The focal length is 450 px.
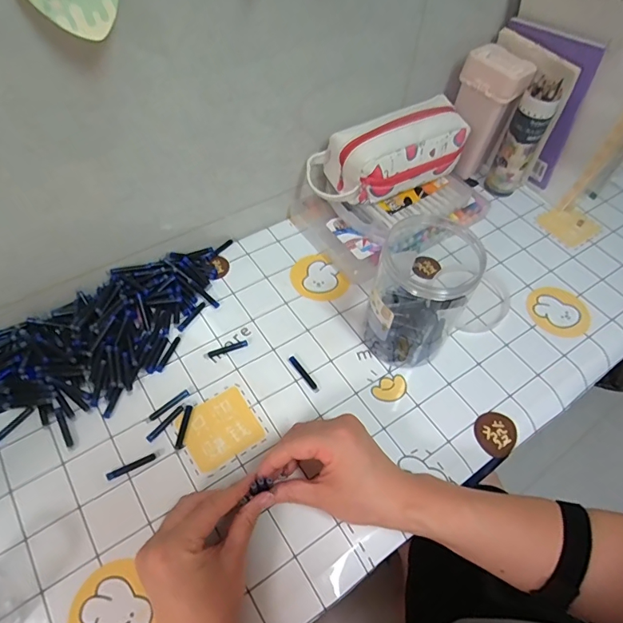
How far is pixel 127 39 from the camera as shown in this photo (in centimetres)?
38.1

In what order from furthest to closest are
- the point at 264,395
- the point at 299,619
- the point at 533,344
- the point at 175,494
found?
the point at 533,344 → the point at 264,395 → the point at 175,494 → the point at 299,619

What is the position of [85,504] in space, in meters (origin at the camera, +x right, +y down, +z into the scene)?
(-0.213, 0.181, 0.424)

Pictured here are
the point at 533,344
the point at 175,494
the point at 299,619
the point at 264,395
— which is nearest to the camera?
the point at 299,619

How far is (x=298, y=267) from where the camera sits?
61.7cm

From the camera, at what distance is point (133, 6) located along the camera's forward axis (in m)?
0.369

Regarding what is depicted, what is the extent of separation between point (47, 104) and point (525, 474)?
6.060 ft

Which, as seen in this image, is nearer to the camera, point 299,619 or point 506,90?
point 299,619

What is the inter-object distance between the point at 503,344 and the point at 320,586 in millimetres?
349

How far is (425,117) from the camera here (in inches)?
22.97

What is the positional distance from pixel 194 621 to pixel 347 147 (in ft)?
1.677

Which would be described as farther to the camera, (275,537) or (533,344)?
(533,344)

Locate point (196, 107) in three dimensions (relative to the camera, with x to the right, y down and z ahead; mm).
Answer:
(-117, -208, 459)

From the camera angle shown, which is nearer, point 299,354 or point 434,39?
point 299,354

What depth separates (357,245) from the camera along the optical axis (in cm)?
61.1

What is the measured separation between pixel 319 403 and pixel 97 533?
0.804 feet

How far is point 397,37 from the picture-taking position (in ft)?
1.852

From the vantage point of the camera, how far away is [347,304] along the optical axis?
581mm

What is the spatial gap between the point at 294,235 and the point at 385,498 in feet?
1.284

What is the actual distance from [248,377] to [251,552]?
0.178 metres

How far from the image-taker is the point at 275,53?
472mm

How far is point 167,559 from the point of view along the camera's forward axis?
12.95 inches

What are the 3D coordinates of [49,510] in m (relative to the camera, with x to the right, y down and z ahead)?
(-0.243, 0.185, 0.419)
